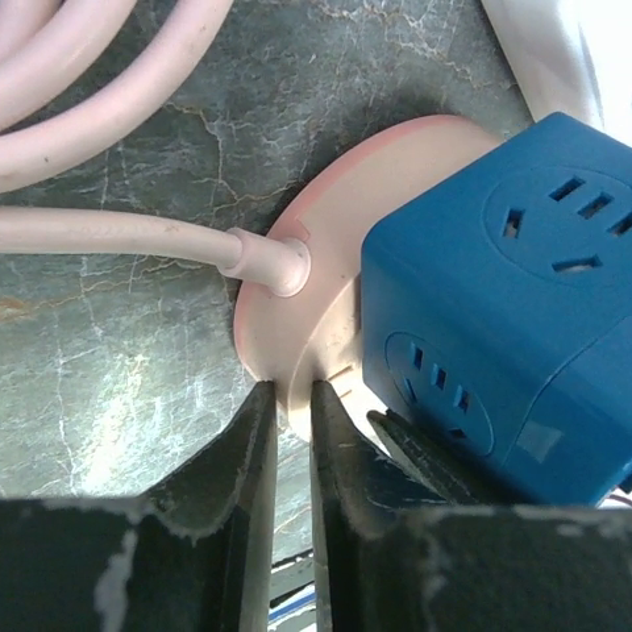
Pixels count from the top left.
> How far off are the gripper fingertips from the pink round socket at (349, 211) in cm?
5.0
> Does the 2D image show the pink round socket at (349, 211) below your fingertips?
no
